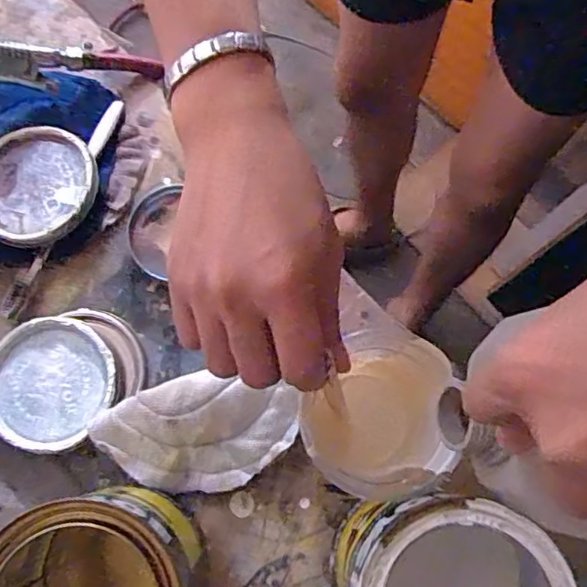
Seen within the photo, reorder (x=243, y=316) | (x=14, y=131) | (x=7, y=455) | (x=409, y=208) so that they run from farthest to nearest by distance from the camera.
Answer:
1. (x=409, y=208)
2. (x=14, y=131)
3. (x=7, y=455)
4. (x=243, y=316)

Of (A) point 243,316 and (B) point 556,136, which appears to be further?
(B) point 556,136

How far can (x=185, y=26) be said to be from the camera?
28.7 centimetres

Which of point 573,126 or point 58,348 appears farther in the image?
point 573,126

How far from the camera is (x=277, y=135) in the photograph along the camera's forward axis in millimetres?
279

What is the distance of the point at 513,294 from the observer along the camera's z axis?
107.5cm

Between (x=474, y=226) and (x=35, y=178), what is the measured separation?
1.753 feet

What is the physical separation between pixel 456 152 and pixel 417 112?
0.068m

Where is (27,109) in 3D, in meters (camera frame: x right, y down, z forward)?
(-0.207, -0.143, 0.460)

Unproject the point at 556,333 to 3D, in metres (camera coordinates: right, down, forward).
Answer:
(0.075, 0.011, 0.172)

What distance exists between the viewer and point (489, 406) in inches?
8.03

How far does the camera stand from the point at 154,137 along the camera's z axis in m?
0.474

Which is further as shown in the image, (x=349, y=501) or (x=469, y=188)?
(x=469, y=188)

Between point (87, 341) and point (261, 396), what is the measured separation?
0.130m

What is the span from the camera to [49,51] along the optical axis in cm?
44.3

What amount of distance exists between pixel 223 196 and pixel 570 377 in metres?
0.167

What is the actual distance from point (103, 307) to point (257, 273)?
225 millimetres

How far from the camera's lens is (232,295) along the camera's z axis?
0.258m

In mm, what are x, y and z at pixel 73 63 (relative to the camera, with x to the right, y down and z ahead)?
(-168, -175, 453)

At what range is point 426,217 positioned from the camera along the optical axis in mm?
772

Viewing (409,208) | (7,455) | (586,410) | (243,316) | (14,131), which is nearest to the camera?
(586,410)

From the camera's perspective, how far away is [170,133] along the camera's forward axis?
0.474 metres

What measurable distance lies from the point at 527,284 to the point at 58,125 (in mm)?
845
